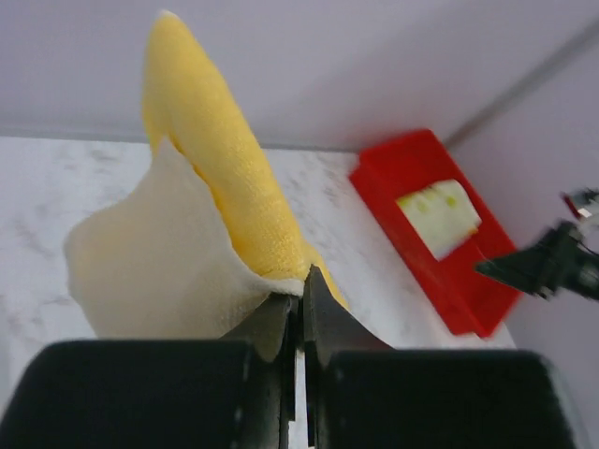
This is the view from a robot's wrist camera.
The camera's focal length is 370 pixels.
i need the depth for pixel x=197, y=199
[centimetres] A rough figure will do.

15 cm

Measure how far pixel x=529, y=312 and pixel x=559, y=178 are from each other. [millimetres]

318 mm

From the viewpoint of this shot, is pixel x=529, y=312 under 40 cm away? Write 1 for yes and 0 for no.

0

